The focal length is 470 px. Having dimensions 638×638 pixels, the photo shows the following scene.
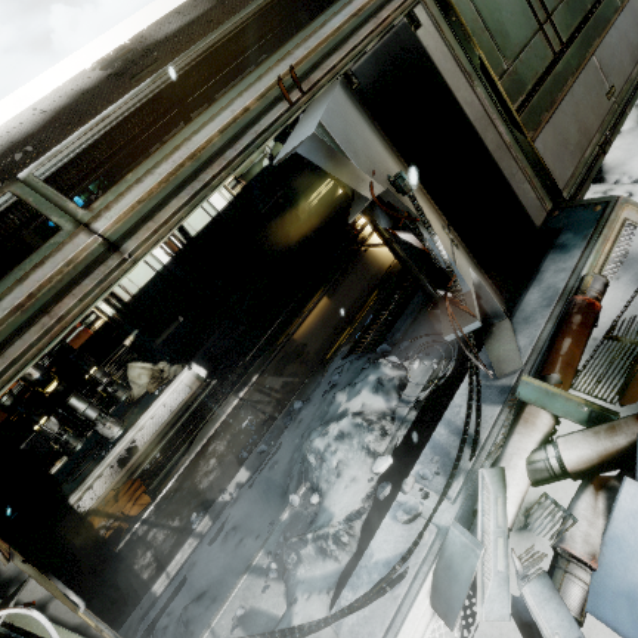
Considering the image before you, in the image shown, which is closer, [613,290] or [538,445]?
[538,445]

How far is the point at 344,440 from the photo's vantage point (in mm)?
4664

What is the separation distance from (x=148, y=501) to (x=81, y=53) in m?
6.20

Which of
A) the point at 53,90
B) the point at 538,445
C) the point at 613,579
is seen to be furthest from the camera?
the point at 53,90

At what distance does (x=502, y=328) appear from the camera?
429cm

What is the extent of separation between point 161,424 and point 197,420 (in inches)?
38.5

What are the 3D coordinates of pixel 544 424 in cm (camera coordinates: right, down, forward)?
(173, 78, 356)

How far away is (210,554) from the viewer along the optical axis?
600 centimetres

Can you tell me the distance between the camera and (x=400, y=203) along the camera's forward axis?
3232mm

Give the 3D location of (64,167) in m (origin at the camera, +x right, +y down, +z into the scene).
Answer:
(-3.77, -2.32, 7.29)

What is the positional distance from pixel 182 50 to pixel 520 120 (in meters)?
3.76

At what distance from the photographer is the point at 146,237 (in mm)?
3255

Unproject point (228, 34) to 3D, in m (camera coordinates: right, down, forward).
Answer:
(-0.96, -3.04, 4.81)

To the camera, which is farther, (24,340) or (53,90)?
(53,90)

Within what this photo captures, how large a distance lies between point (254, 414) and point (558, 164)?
5520 millimetres

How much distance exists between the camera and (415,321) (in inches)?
217

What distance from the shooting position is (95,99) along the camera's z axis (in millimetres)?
4840

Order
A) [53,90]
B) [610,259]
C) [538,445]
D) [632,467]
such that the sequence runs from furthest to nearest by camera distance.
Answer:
[53,90] > [610,259] > [538,445] > [632,467]

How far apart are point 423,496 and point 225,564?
2836mm

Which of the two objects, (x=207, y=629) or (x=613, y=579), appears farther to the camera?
(x=207, y=629)

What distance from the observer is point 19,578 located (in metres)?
3.12

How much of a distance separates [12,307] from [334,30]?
3334mm

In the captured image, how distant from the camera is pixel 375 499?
4.21 m
